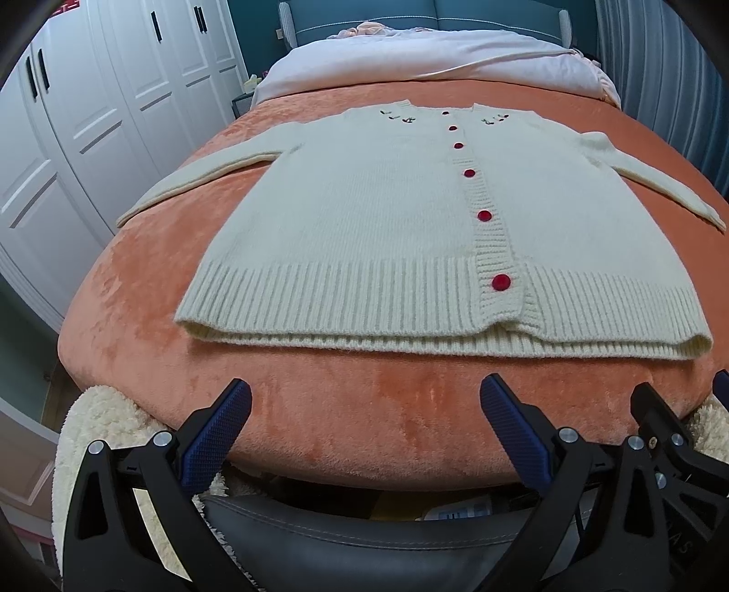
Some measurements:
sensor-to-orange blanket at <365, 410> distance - 6 inches
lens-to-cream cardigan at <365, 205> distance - 10 inches
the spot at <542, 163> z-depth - 11 inches
